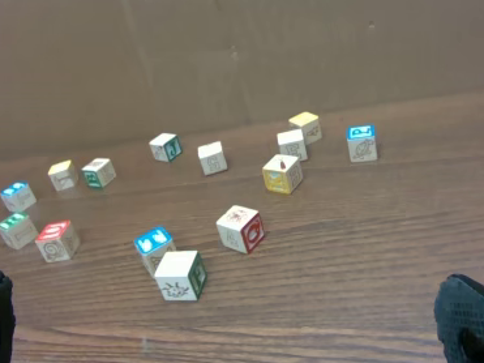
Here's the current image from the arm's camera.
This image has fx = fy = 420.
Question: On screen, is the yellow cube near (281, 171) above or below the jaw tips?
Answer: Above

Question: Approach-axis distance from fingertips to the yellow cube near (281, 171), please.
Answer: About 32.3 centimetres

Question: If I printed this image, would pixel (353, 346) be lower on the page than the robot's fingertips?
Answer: Yes

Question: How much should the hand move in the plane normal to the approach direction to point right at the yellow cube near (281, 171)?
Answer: Right 4.7 centimetres, down 14.6 centimetres

